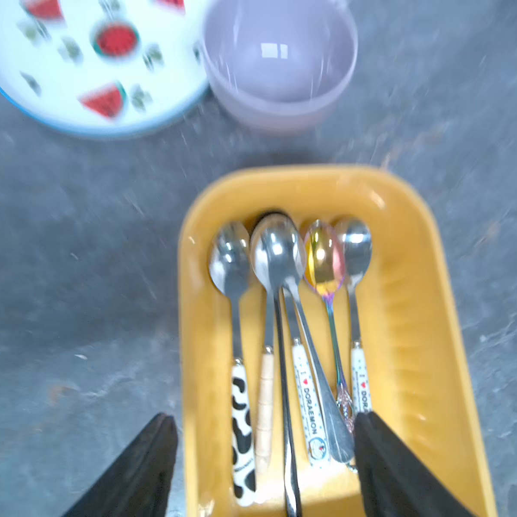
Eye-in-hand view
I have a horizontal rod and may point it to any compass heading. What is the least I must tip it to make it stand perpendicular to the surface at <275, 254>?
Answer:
71 deg
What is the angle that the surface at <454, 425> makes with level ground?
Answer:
87 deg
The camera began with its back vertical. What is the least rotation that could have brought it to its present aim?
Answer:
76 deg
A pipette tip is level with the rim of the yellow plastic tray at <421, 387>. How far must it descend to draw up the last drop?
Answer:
6 cm
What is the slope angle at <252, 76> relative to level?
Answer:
29 deg
